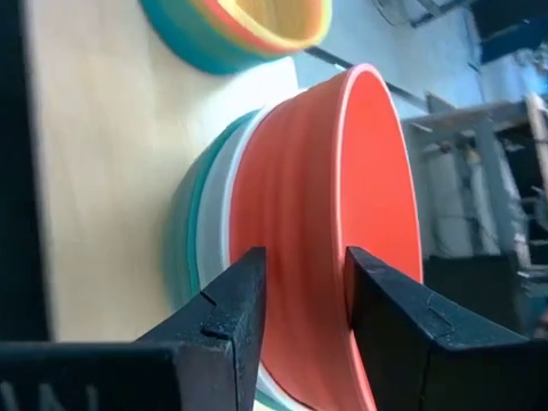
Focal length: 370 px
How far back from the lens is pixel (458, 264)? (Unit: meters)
2.305 m.
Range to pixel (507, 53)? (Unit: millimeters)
3892 mm.
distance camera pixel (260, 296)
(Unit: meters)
0.085 m.
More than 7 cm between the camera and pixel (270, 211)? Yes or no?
Yes.
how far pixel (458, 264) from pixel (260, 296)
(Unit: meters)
2.529 m.
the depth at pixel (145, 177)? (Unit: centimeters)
20.9 cm.
